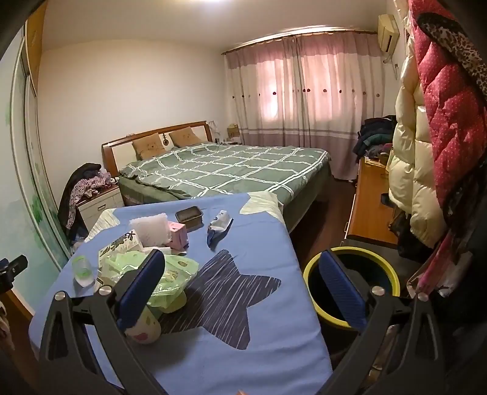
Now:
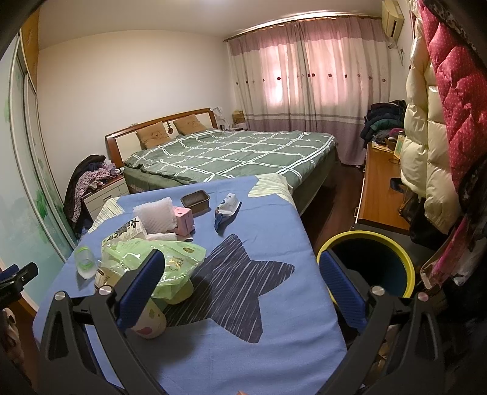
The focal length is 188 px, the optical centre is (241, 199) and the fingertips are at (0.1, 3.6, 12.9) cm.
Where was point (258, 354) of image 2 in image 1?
[246, 360]
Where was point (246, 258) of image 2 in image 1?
[236, 272]
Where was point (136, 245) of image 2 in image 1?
[134, 257]
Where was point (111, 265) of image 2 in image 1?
[111, 275]
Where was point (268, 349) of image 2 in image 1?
[255, 355]
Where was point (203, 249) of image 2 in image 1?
[196, 263]
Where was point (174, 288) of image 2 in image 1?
[169, 298]
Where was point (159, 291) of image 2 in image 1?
[155, 301]
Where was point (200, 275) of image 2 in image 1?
[193, 287]
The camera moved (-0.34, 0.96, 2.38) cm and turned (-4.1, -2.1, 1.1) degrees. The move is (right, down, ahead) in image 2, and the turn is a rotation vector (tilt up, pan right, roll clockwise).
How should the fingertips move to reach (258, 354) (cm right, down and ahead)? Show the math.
In image 1: (246, 360)
Lens distortion: too large to triangulate
Depth ≈ 17.0 cm
Right of the camera ≈ 2.1 cm
Down from the camera ≈ 19.2 cm
From the fingertips = (right, down, depth) - fingertips = (2.1, 19.2, 17.0) - (0.1, 3.6, 12.9) = (2.0, 15.6, 4.1) cm
Between the fingers? no
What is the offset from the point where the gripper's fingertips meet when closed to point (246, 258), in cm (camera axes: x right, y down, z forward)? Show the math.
In image 1: (236, 272)
Lens distortion: small
Without the rotation = (236, 272) rotated by (4.1, 2.1, -1.1) degrees = (244, 257)
Disparity in x = 244 - 246 = -2 px, too small to triangulate
Depth ≈ 32.3 cm
Right of the camera ≈ 1.0 cm
Down from the camera ≈ 10.5 cm
From the fingertips = (right, down, depth) - fingertips = (1.0, 10.5, 32.3) - (0.1, 3.6, 12.9) = (0.9, 6.9, 19.4) cm
Between the fingers? no
